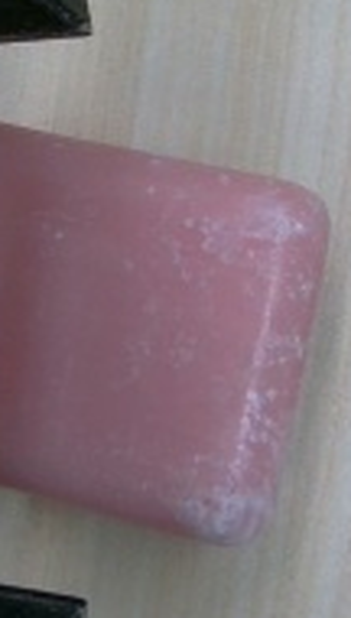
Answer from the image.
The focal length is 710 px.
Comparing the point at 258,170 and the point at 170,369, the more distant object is the point at 258,170.
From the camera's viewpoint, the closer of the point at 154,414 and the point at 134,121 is the point at 154,414.
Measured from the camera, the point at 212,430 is 8.0 cm away.
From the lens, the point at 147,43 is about 12.9 cm away.
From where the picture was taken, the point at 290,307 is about 8.2 cm away.
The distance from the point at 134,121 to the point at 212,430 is 6.9 cm.
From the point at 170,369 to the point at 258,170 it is 6.0 cm.
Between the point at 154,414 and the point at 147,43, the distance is 7.9 cm.
